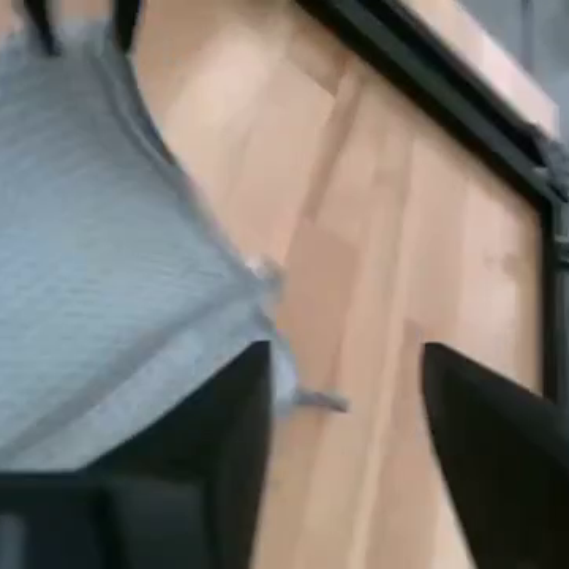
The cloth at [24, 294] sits fifteen centimetres from the gripper's fingertips.
